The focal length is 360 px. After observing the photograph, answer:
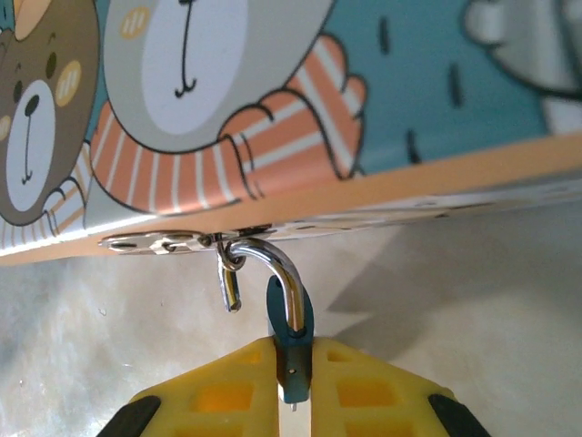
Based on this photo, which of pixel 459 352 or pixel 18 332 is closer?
pixel 459 352

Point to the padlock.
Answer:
[291, 319]

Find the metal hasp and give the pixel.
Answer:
[164,243]

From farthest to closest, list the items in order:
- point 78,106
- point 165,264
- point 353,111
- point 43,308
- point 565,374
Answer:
point 43,308 > point 165,264 > point 565,374 > point 78,106 > point 353,111

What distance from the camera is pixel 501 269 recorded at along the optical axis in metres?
0.087

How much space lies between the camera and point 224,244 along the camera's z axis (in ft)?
0.281

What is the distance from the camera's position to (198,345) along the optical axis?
14.3 cm

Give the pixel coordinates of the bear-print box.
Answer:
[409,91]

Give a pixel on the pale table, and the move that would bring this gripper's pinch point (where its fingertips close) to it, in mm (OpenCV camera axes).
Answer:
(473, 309), offset (46, -13, -3)

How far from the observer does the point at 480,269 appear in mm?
90

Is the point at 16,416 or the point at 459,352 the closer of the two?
the point at 459,352

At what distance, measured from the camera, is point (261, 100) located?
0.039 m

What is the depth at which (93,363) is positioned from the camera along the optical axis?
18.5 cm

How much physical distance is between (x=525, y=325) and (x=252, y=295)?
0.083 metres

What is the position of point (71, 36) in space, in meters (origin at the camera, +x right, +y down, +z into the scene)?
(-0.038, -0.032, 0.062)

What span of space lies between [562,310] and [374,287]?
45 mm

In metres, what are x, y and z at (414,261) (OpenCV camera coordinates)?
(0.034, 0.011, 0.099)

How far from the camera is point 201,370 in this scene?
74 millimetres

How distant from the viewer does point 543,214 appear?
0.083 metres

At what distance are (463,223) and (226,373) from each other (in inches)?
2.69

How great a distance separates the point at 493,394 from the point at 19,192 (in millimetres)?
113
